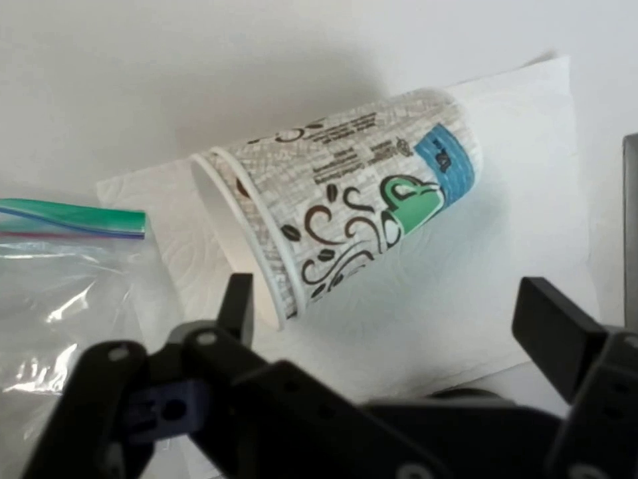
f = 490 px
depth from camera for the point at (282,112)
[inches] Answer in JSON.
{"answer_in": 10.3}
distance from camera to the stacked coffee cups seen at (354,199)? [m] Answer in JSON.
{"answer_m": 0.203}
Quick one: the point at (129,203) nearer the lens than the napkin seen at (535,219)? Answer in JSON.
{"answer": true}
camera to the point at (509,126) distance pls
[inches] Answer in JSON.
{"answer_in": 11.8}
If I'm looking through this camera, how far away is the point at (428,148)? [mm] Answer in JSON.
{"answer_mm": 220}
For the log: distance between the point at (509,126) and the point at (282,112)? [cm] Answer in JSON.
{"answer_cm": 14.0}
